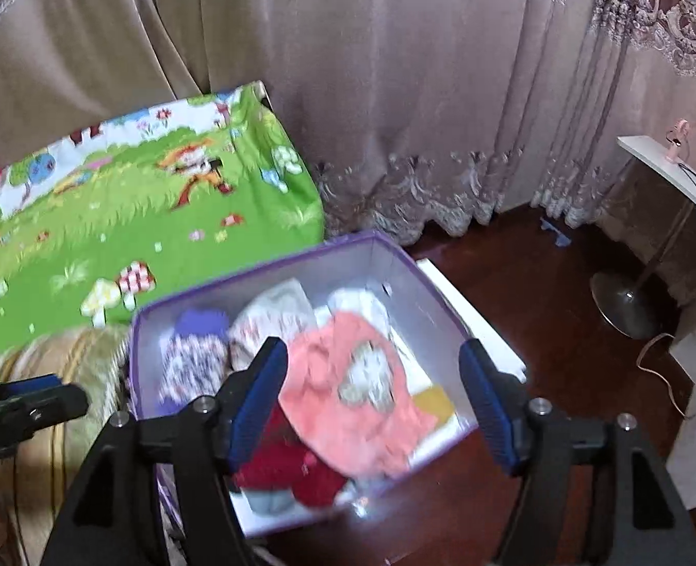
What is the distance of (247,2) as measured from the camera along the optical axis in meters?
0.460

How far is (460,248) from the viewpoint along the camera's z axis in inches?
50.24

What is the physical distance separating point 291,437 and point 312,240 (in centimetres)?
22.2

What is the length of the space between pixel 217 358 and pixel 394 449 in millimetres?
179

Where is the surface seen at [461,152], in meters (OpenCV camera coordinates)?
(0.362, -0.417, 0.913)

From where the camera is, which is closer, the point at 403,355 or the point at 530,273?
the point at 403,355

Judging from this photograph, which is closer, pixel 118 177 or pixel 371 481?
pixel 371 481

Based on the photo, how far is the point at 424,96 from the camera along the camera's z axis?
726 millimetres

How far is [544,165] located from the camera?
1.258m

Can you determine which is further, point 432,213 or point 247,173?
point 432,213

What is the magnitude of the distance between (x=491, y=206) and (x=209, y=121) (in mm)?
1069

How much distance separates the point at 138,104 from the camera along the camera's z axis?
1.891 feet

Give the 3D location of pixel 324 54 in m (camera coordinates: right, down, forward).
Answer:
(-0.066, -0.523, 0.595)

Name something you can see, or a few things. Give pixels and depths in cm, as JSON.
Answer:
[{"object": "dark wood floor", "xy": [550, 308], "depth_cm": 107.9}, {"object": "pink hat", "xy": [354, 391], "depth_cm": 27.0}]

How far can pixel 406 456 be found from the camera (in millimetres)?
254

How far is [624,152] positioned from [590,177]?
0.747 ft

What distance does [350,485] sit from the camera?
0.821 ft

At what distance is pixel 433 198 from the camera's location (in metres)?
1.039
